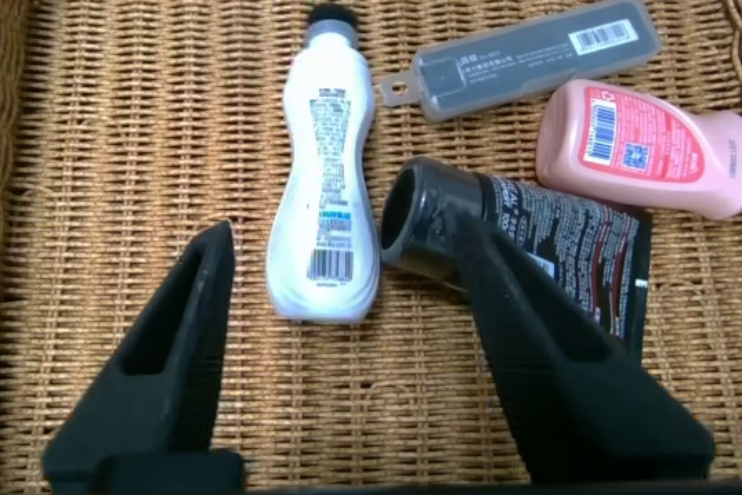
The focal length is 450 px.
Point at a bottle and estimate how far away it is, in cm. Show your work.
Location: (634, 152)
Edge pixels: (642, 205), (663, 101)
Apparent size = √((663 − 642)² + (205 − 101)²) = 106 px
Real size ≈ 4.9 cm
Depth = focal length × real size ÷ apparent size = 450 × 4.9 ÷ 106 = 20.8 cm
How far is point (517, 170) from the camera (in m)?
0.23
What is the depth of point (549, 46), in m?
0.22
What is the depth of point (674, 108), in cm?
20.6
